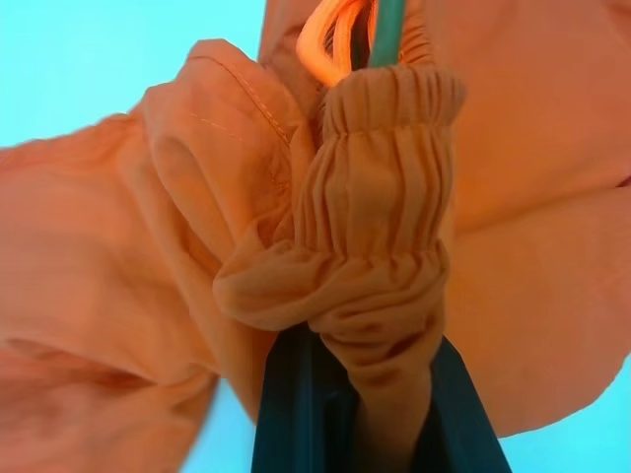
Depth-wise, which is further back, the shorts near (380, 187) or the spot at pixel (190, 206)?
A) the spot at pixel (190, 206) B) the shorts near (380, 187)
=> A)
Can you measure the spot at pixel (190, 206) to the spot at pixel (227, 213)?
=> 0.011 m
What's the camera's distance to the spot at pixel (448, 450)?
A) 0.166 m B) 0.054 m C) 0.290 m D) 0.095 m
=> B)
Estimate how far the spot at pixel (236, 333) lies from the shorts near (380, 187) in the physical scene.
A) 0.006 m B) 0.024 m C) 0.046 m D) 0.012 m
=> C)
